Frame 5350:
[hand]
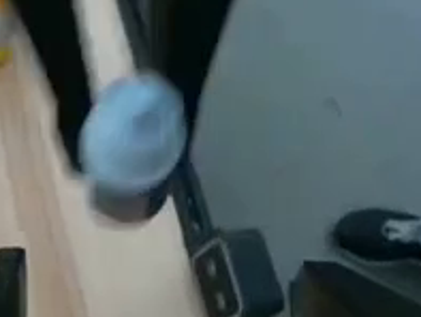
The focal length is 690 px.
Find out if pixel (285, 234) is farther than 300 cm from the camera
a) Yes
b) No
b
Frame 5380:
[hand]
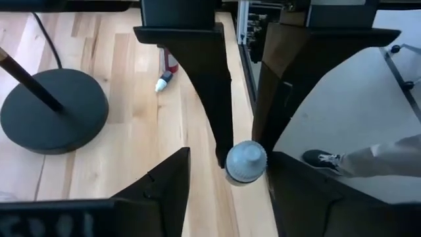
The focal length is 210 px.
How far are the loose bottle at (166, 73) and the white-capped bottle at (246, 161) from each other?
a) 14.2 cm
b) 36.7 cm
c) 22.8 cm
b
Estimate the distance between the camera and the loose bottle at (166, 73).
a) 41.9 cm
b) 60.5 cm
a
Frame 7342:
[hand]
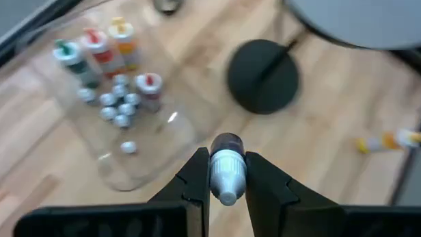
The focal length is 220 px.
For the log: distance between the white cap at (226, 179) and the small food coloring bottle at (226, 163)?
0.8 cm
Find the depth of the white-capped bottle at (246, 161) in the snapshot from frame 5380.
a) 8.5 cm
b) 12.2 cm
a
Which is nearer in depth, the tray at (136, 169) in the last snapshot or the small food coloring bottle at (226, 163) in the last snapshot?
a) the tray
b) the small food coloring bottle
b
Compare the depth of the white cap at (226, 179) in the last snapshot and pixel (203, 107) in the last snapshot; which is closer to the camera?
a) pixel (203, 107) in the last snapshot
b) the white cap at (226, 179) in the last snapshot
b
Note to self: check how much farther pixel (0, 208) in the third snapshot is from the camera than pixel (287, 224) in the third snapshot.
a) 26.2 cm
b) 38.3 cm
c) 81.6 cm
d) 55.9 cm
a
